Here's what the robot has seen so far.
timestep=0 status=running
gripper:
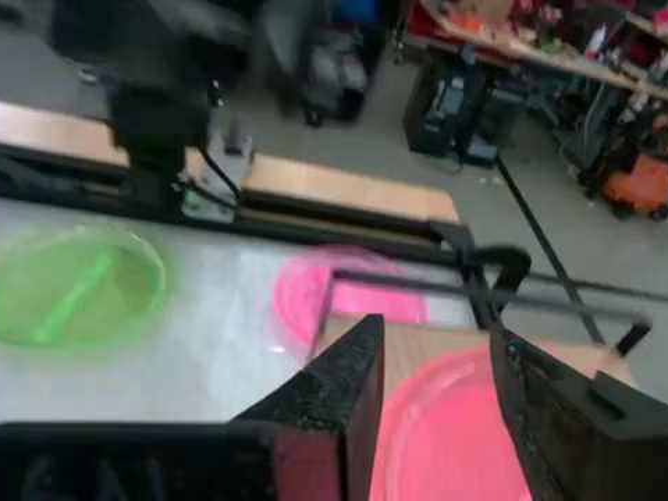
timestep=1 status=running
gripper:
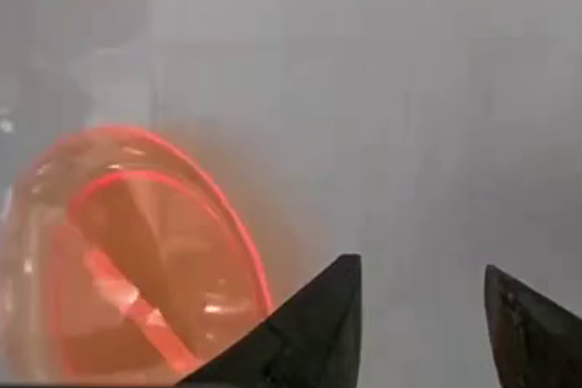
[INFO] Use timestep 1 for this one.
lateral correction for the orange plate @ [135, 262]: Left
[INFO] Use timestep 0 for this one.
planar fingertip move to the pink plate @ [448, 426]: 0.7 inches to the right, then 3.8 inches down
